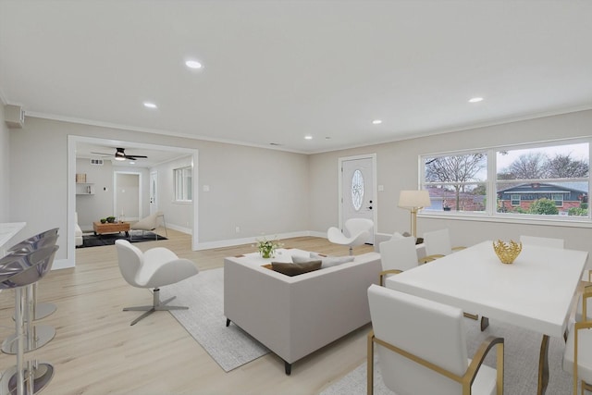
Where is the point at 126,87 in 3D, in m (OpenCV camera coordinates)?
(-1.94, -1.26, 3.14)

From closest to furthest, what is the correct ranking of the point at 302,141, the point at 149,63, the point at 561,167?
the point at 149,63 < the point at 561,167 < the point at 302,141

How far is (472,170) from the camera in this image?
5.08m

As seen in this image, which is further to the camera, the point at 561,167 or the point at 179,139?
the point at 179,139

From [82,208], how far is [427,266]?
1051 centimetres

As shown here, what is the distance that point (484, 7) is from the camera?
180 cm

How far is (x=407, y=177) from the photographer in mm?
5781

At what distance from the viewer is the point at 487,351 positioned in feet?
3.43

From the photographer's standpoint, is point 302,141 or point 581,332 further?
point 302,141

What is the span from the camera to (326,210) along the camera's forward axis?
7516 mm

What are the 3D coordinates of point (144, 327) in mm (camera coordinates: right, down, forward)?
(-1374, 1185, 2494)

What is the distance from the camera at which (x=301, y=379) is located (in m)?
1.80

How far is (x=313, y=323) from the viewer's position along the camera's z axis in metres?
1.93

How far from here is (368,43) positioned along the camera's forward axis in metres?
2.25

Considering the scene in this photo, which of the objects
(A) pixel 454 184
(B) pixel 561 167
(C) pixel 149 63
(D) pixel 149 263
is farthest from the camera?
(A) pixel 454 184

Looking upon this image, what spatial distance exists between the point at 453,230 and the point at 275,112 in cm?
392

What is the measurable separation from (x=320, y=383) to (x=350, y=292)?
0.66 meters

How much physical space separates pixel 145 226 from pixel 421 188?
6.55 m

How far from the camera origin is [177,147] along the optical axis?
18.2 ft

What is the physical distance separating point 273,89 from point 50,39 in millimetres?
1981

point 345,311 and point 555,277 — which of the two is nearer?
point 555,277

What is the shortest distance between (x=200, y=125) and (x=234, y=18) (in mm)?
3247

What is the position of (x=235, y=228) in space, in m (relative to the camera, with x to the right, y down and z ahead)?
(-1.42, 0.72, 6.44)
